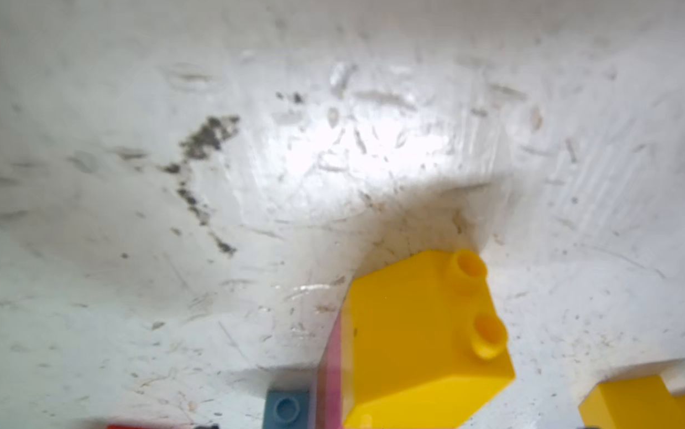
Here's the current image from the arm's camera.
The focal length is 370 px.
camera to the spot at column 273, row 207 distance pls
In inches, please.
Around 3.2 inches
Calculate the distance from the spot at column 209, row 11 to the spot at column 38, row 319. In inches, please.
Around 3.7 inches
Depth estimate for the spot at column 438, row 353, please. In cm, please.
Around 7.3 centimetres
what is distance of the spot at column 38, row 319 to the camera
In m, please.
Around 0.108 metres
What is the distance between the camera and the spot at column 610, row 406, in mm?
Around 145 millimetres
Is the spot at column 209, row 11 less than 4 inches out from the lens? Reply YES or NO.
YES
